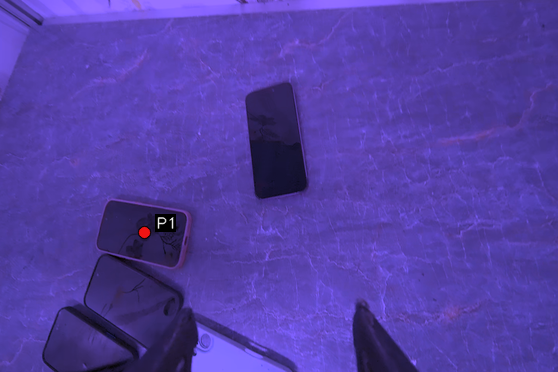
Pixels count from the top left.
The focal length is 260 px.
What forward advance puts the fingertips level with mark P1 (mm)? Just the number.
237
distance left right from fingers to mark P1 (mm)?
177 left
